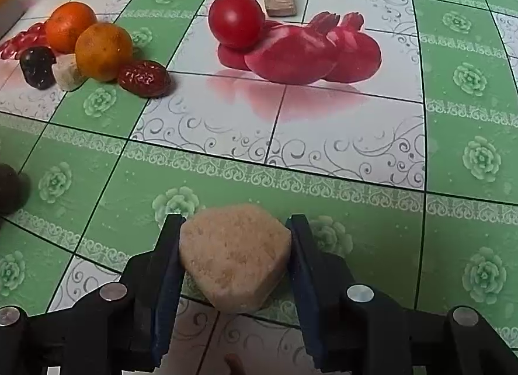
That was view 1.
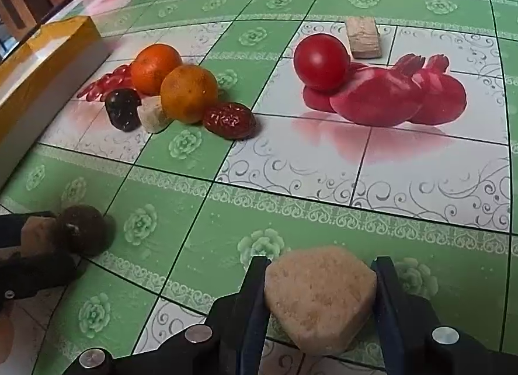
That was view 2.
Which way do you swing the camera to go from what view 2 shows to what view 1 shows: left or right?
Right
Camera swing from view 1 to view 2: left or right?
Left
